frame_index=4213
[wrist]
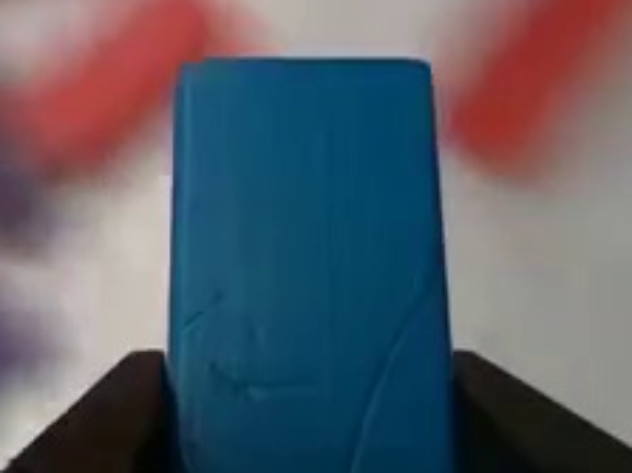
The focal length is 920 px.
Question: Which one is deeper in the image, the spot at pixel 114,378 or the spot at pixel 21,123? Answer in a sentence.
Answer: Of the pair the spot at pixel 21,123 and the spot at pixel 114,378, the one farther out is the spot at pixel 21,123.

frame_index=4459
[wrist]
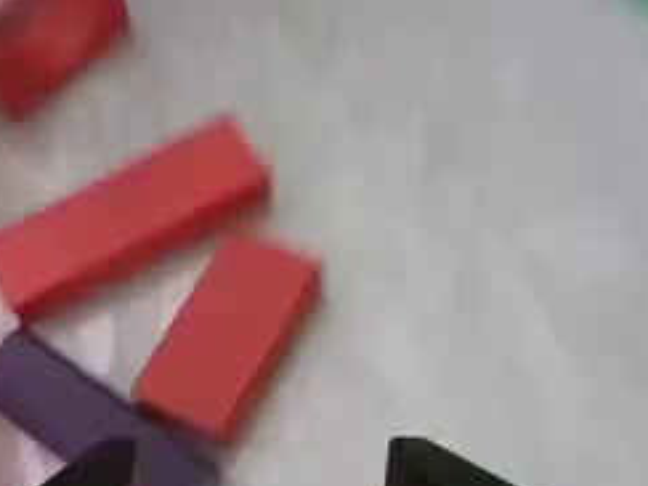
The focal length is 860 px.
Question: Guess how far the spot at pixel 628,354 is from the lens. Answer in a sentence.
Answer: The depth of the spot at pixel 628,354 is 25.5 cm.

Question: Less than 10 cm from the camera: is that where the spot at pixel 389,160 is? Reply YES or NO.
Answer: NO

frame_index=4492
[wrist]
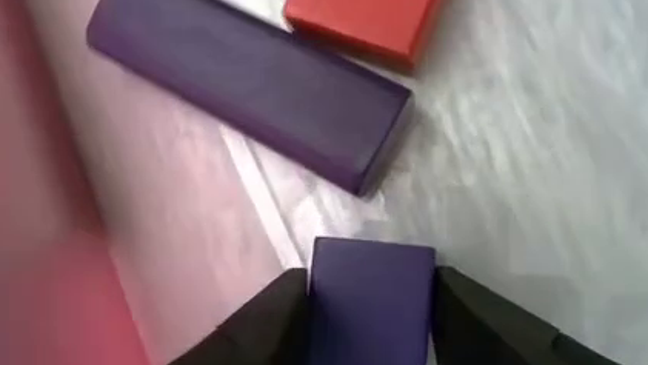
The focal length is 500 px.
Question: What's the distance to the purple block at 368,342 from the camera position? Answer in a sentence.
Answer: The purple block at 368,342 is at a depth of 8.7 cm.

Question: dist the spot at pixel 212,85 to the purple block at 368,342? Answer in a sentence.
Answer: The spot at pixel 212,85 and the purple block at 368,342 are 5.5 cm apart.

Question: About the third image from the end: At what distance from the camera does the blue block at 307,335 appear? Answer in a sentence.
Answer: The distance from the camera to the blue block at 307,335 is 9.3 cm.

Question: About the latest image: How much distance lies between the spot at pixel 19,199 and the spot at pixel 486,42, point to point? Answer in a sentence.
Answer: The Euclidean distance from the spot at pixel 19,199 to the spot at pixel 486,42 measures 10.1 cm.

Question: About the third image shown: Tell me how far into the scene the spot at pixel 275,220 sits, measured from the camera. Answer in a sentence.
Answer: In camera coordinates, the spot at pixel 275,220 has a depth of 10.7 cm.

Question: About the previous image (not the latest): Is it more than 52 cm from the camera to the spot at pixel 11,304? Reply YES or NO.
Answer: NO

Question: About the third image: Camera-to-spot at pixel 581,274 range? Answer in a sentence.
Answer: Seen from the camera, the spot at pixel 581,274 lies at a depth of 9.6 cm.

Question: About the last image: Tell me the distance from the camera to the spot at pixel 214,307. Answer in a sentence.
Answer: The distance from the camera to the spot at pixel 214,307 is 10.8 cm.

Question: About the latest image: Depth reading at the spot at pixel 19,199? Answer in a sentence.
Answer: From where the picture was taken, the spot at pixel 19,199 is about 10.1 cm away.

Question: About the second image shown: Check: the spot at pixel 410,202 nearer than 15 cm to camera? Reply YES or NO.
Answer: NO

